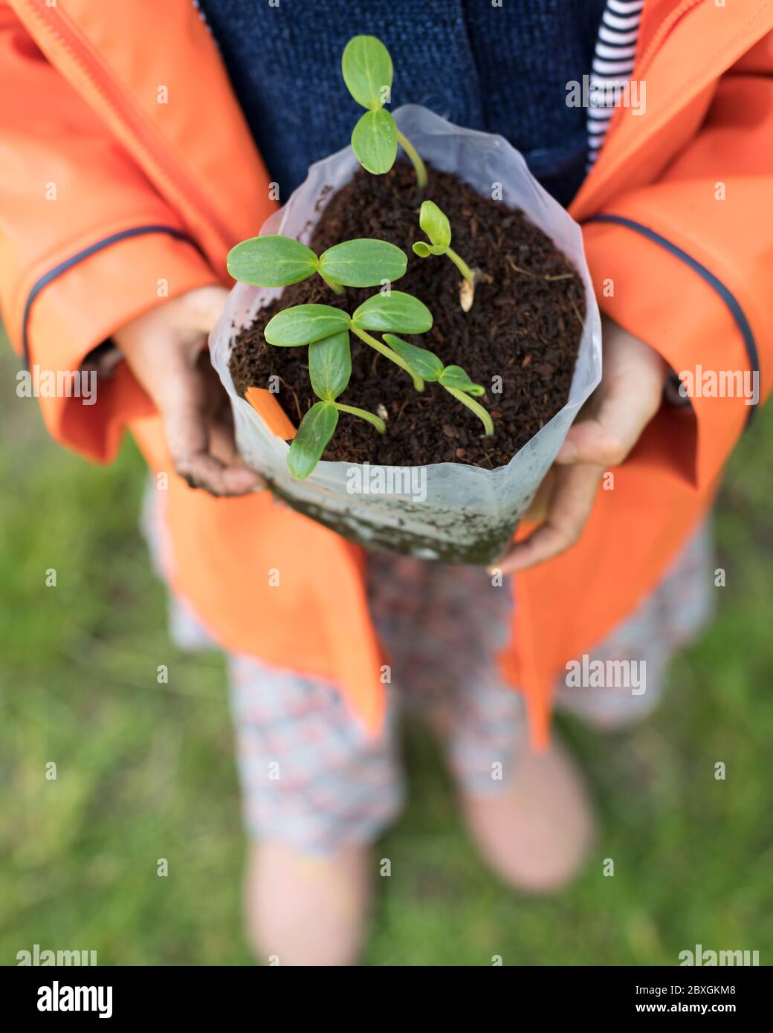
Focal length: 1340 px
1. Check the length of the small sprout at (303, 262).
Around 5.6 centimetres
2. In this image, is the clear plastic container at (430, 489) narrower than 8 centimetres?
Nope
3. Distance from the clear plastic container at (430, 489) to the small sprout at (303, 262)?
Around 8.4 centimetres
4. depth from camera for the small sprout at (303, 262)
Around 42.2 centimetres
